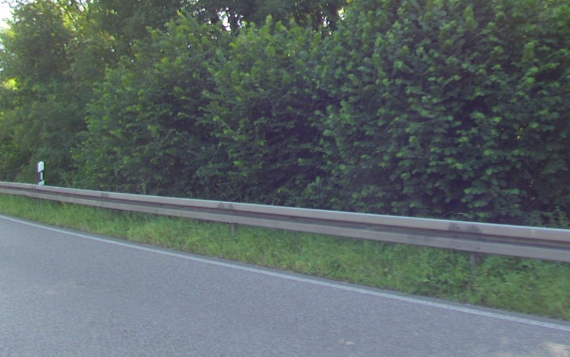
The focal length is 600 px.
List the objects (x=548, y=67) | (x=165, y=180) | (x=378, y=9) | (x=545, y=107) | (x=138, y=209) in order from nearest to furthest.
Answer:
(x=545, y=107) → (x=548, y=67) → (x=378, y=9) → (x=138, y=209) → (x=165, y=180)

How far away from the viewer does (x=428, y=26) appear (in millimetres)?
8268

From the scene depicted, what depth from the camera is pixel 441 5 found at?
26.5 ft

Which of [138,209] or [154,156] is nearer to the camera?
[138,209]

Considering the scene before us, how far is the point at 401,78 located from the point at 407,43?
1.65 ft

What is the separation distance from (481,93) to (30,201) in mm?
13319

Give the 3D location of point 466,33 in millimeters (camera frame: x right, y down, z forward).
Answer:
(2547, -1977, 8169)

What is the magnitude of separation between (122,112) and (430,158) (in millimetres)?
7620

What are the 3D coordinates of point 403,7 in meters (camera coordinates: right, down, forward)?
(1.86, -2.61, 9.18)

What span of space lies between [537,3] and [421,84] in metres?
1.86

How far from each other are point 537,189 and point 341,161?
3.18m

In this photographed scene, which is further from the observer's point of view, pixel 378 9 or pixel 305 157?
pixel 305 157

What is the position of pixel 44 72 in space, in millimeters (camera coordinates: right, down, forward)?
(-8073, -3451, 20237)

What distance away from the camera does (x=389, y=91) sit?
895 centimetres

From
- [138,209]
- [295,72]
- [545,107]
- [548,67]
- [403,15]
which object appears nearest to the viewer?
[545,107]

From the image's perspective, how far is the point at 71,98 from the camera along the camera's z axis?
63.2 feet

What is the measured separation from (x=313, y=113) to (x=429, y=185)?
111 inches

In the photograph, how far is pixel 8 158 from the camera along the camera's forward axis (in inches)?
901

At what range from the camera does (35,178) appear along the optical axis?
58.5 feet

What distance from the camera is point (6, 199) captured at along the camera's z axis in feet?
58.1

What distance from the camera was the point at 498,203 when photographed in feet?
25.9

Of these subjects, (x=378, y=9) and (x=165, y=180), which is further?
(x=165, y=180)

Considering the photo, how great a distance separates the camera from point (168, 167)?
1277cm
